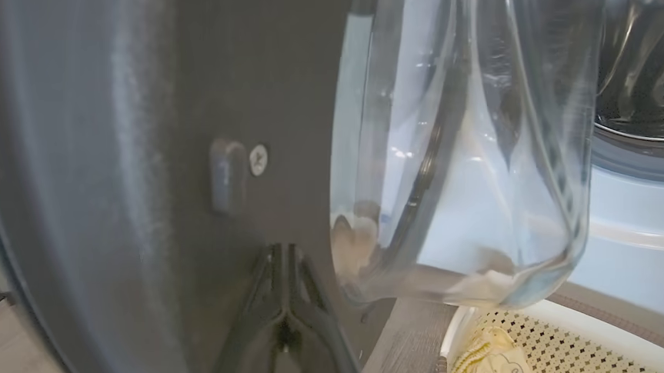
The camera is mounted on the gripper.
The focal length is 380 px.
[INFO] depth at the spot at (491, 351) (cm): 52.5
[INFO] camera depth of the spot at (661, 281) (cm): 48.8
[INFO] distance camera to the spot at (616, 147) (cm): 45.7
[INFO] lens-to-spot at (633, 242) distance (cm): 48.4
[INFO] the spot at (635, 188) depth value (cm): 46.6
